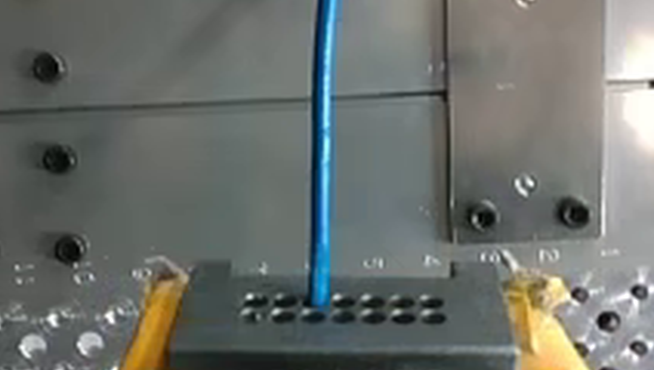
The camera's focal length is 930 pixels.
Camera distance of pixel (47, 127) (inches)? 12.5 in.
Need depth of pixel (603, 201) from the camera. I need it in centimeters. 30.8 cm.
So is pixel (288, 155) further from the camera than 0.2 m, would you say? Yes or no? Yes.
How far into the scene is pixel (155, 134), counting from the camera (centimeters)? 31.5 cm.
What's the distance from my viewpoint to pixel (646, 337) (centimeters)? 31.9 cm.
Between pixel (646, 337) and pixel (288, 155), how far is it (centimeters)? 13.9 cm.
